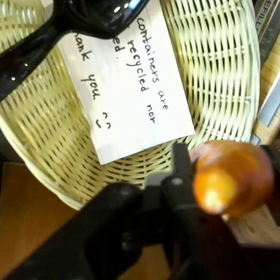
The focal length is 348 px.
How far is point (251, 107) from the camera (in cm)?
25.1
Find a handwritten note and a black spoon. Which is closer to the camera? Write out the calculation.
Handwritten note: pixel (143, 131), depth ≈ 27.5 cm
Black spoon: pixel (22, 59), depth ≈ 19.6 cm
Depths: 19.6 < 27.5
Closer: black spoon
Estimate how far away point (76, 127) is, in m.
0.279
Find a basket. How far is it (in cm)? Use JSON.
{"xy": [222, 55], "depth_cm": 24.5}
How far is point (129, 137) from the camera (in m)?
0.277
